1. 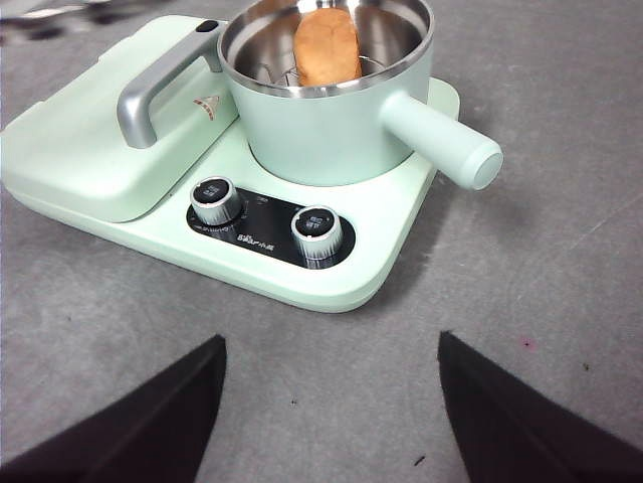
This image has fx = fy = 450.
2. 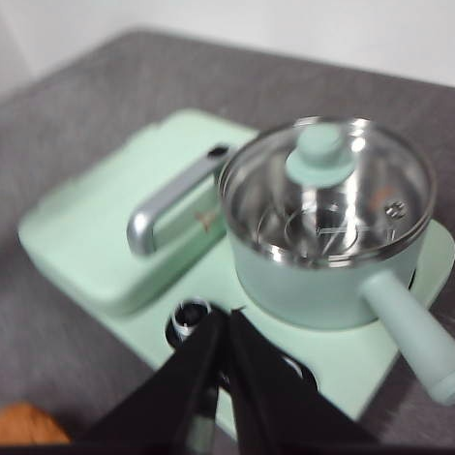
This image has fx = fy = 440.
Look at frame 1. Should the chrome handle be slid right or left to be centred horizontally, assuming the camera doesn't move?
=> right
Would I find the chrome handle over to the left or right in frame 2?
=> left
